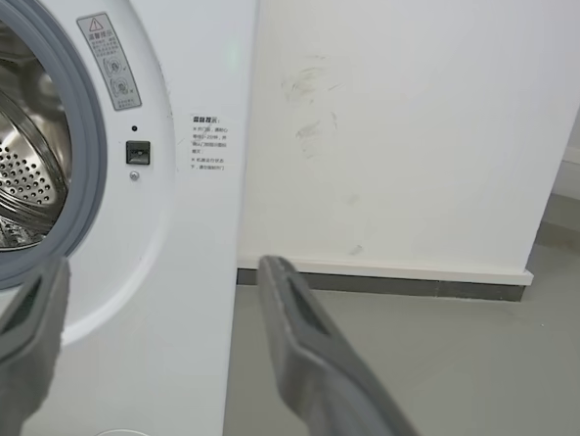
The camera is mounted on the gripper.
[request] Is the spot at <245, 141> nearer to the camera than the spot at <360, 333>, or the other way round?
[reply] the spot at <245, 141>
[request] What distance is the spot at <202, 172> from the camera at, in inches?
[reply] 16.9in
[request] How far into the scene is the spot at <171, 95>, counting from the camera, in inches?
[reply] 15.8in
